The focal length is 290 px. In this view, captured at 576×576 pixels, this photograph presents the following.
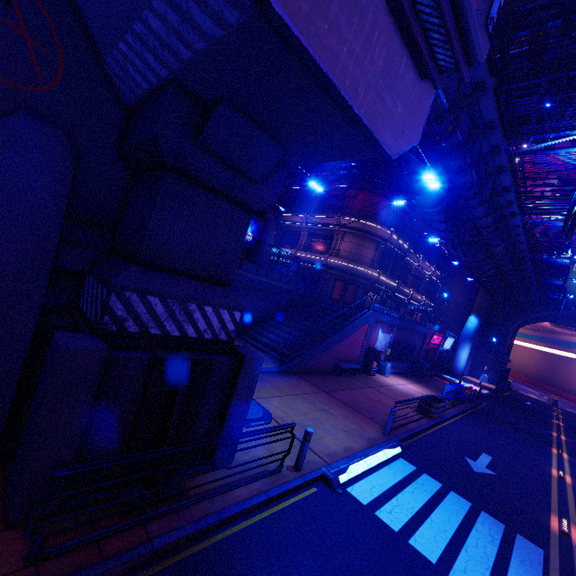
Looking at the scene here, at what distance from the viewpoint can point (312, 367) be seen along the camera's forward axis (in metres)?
17.2

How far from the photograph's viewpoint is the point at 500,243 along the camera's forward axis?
17.9 metres

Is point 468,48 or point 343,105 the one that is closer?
point 343,105

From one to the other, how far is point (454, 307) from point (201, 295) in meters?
46.1

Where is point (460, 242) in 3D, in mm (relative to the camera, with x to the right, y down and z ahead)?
(10370, -2735, 17328)

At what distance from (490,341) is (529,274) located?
1805 centimetres

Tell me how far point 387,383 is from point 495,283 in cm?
1587

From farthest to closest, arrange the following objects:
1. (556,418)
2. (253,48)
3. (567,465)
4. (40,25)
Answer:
(556,418) → (567,465) → (40,25) → (253,48)

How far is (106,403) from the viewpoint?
4.79 meters

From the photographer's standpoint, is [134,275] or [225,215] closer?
[134,275]

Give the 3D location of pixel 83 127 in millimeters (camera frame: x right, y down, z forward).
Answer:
(-4266, -3347, 6000)

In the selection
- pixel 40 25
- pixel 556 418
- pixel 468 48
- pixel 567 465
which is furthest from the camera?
pixel 556 418

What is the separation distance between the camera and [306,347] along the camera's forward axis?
17.0 metres

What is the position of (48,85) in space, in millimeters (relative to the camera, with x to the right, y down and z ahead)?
(-4590, -3884, 5512)

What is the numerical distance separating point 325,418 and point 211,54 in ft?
37.2

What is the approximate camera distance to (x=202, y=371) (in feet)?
19.2

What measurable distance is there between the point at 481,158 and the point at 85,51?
1405cm

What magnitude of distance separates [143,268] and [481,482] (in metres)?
13.1

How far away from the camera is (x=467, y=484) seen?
987 centimetres

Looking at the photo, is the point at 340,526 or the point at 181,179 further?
the point at 340,526

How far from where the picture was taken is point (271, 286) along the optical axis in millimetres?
22125

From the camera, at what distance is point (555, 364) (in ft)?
185

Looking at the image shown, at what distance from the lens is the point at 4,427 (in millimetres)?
5340
